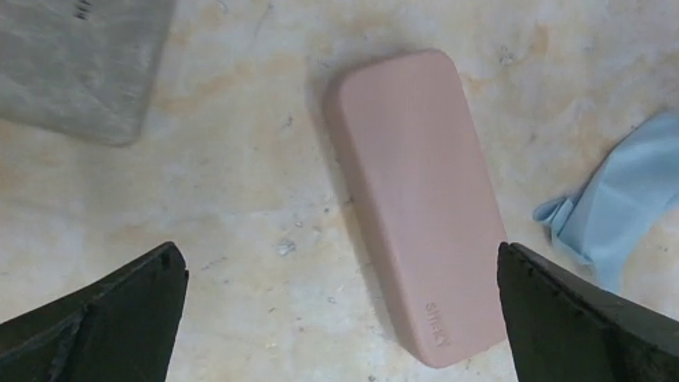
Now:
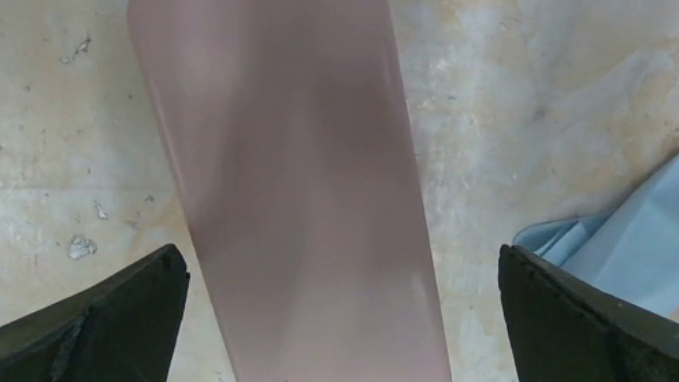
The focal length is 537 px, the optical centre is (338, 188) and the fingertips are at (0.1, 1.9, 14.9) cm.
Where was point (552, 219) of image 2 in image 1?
[551, 199]
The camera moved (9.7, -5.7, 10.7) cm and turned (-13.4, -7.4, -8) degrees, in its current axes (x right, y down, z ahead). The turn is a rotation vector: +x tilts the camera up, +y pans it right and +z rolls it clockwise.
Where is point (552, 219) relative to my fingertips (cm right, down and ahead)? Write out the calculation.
Same point in image 1: (551, 199)
Lens distortion: small
With the camera's turn undone = (551, 199) rotated by (13.4, 7.4, 8) degrees = (646, 106)
Disparity in y = 106 - 219 = -113 px
Pixels from centre = 106 - 188 = -82 px
Depth = (focal length * move down - pixels from centre * move ahead) / disparity = (537 * (-5.7) - (-82) * 10.7) / (-113) = (-3060.9 - (-877.4)) / (-113) = -2183.5 / (-113) = 19.3 cm
Right of the camera = (x - centre x) * depth / focal length = (552 - 338) * 19.3 / 537 = 7.7 cm
Down from the camera = (y - centre y) * depth / focal length = (219 - 188) * 19.3 / 537 = 1.1 cm
Offset = (right, down, depth) - fingertips = (7.7, 1.1, 19.3) - (0.1, 1.9, 14.9) = (7.6, -0.8, 4.4) cm
Between the fingers? no
